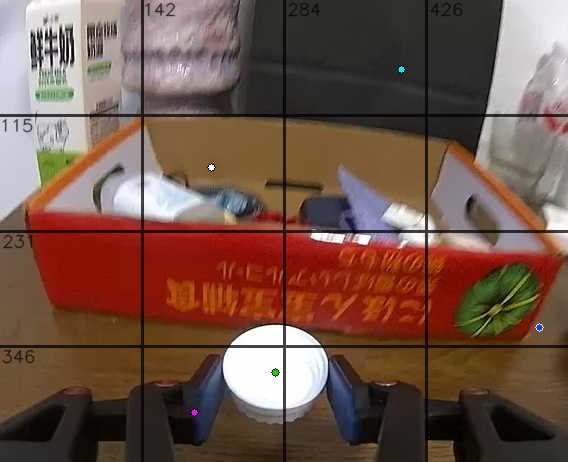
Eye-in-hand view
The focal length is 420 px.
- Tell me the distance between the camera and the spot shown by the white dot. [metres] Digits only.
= 0.429
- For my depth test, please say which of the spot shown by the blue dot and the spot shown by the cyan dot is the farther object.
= spot shown by the cyan dot
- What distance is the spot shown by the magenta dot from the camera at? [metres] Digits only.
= 0.096
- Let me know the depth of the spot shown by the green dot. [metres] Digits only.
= 0.129
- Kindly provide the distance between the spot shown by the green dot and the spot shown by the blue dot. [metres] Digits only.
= 0.239
